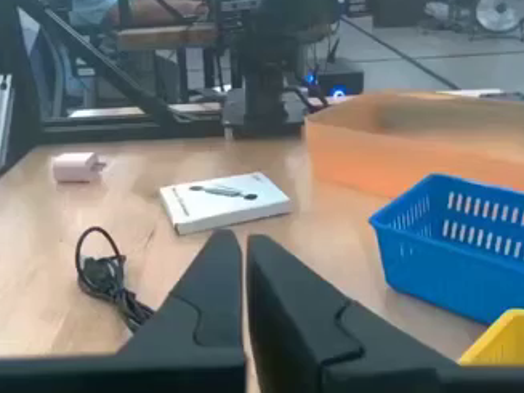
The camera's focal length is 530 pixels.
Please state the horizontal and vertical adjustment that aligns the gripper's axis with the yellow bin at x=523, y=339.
Right by 15.6 centimetres / down by 11.5 centimetres
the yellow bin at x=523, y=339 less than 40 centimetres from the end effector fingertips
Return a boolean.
True
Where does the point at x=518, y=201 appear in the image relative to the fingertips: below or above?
Above
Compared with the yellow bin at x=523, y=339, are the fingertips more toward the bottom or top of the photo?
Top
